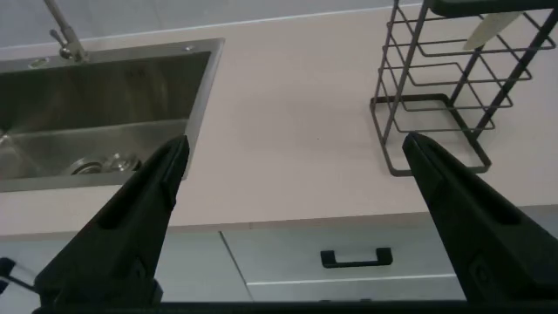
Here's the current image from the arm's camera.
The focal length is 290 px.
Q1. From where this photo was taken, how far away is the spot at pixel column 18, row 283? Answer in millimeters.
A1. It's about 451 mm away.

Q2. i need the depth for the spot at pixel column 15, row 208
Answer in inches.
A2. Approximately 14.6 in.

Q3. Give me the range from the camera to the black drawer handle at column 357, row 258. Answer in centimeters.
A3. That's 42.4 cm.

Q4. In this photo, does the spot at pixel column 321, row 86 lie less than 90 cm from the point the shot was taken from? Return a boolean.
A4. True

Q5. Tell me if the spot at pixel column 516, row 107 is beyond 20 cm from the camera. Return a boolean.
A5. True

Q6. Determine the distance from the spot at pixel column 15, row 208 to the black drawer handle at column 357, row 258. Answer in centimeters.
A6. Roughly 47.2 cm in a straight line.

